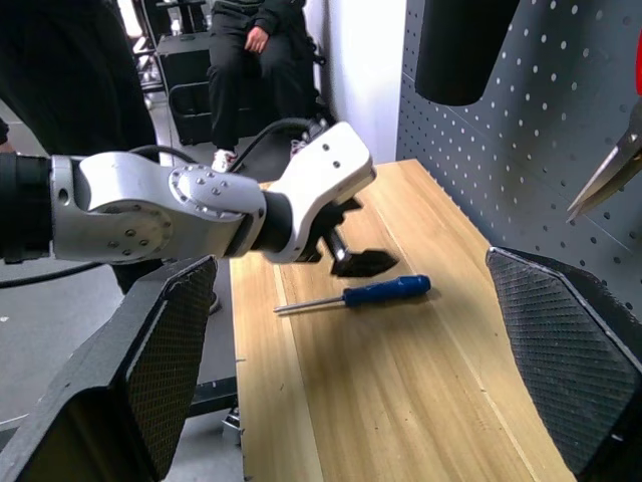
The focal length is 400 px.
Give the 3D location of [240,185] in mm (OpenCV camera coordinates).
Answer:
(-52, -37, 271)

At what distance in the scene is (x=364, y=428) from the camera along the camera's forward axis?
29.8 cm

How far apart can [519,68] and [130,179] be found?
356 mm

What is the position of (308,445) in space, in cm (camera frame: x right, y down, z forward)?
(-0.6, 15.3, 29.1)

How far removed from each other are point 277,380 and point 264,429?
4.3 centimetres

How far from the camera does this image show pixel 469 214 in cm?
52.2

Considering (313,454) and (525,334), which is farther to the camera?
(313,454)

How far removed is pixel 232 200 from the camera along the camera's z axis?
26.2 centimetres

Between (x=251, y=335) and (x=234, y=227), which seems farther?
(x=251, y=335)

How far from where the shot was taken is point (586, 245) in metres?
0.336

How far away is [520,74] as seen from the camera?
1.220ft

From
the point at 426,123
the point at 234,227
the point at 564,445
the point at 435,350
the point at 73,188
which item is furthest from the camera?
the point at 426,123

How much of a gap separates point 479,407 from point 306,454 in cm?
13.7

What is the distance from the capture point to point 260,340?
1.207 feet

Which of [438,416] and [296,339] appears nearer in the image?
[438,416]

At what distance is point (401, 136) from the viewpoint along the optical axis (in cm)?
71.0

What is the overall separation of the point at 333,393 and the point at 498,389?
0.131m

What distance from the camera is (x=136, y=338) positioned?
65 mm

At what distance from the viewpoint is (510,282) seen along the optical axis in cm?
9.2

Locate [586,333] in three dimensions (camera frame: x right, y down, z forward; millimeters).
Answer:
(46, 16, 66)

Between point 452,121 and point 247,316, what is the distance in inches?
14.40

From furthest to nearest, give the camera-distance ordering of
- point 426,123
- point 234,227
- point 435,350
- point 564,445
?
point 426,123 → point 435,350 → point 234,227 → point 564,445

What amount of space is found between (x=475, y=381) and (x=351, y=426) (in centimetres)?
10.9
